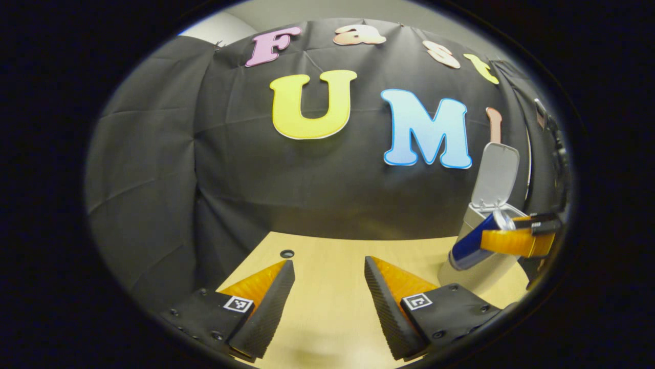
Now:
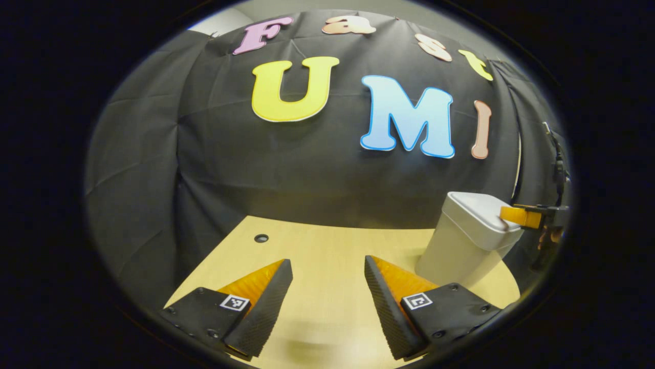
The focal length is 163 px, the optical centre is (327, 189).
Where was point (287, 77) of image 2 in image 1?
[306, 92]
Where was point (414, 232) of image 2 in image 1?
[436, 243]
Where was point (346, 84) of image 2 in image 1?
[365, 98]
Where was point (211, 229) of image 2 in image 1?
[233, 246]
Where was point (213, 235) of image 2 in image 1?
[235, 251]
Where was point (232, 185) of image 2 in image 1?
[254, 201]
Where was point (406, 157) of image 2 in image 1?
[427, 170]
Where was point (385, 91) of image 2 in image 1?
[404, 106]
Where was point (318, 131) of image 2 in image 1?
[342, 148]
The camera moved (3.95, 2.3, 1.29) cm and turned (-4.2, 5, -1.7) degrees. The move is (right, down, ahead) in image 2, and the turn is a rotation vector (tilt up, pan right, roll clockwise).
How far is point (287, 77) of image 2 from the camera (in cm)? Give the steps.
In image 1: (306, 92)
Lens distortion: too large to triangulate
Depth by eye ≈ 47.1 cm
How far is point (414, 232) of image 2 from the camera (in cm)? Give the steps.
In image 1: (436, 243)
Lens distortion: too large to triangulate
Depth by eye ≈ 64.1 cm
